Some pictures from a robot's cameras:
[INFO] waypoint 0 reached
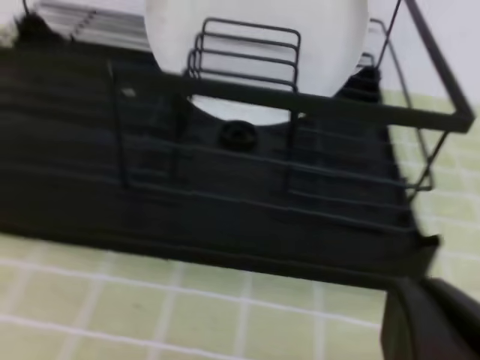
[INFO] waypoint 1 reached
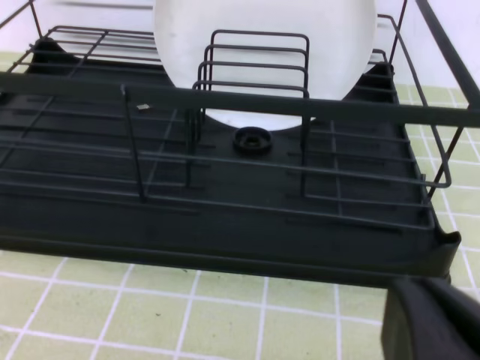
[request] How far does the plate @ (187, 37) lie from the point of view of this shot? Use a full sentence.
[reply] The camera depth at the plate @ (187, 37) is 15 in.
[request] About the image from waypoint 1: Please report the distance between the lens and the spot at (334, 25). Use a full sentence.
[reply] The spot at (334, 25) is at a depth of 15 in.
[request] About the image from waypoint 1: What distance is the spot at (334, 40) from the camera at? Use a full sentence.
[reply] The camera sees the spot at (334, 40) at a depth of 15 in.
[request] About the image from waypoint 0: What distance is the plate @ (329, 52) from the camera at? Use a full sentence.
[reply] The distance between the lens and the plate @ (329, 52) is 15 in.
